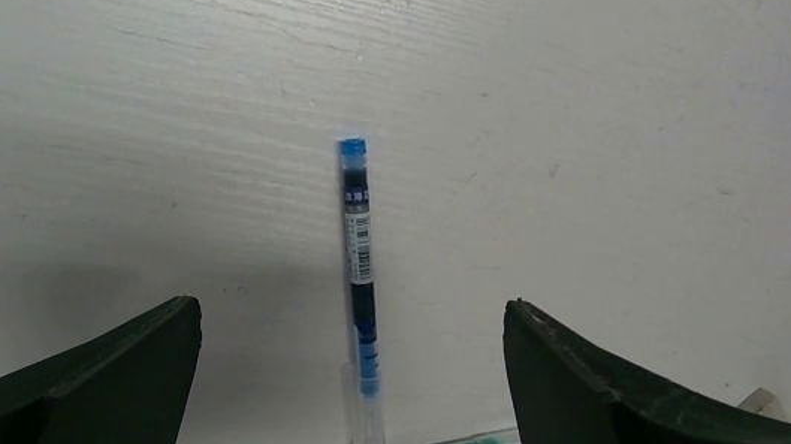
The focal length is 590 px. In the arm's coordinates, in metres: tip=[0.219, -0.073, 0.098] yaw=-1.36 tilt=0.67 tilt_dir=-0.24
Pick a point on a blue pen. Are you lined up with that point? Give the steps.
Blue pen: at (370, 420)
Where the gripper would land if lowered straight down: (284, 226)
Error right in the picture ≈ 0.036 m
Error up in the picture ≈ -0.095 m
Picture right, in the arm's axes = (cos(yaw), sin(yaw)) = (cos(-1.36), sin(-1.36)) = (0.209, -0.978)
Picture up, in the arm's axes = (-sin(yaw), cos(yaw)) = (0.978, 0.209)
Move = error right · picture right + error up · picture up = 0.036 · (0.209, -0.978) + (-0.095) · (0.978, 0.209) = (-0.085, -0.055) m
New position = tip + move = (0.219, -0.073) + (-0.085, -0.055) = (0.134, -0.128) m
Length of the move = √((-0.085)² + (-0.055)²) = 0.101 m
Lined up (within 0.02 m)? 0.101 ≥ 0.02, so no
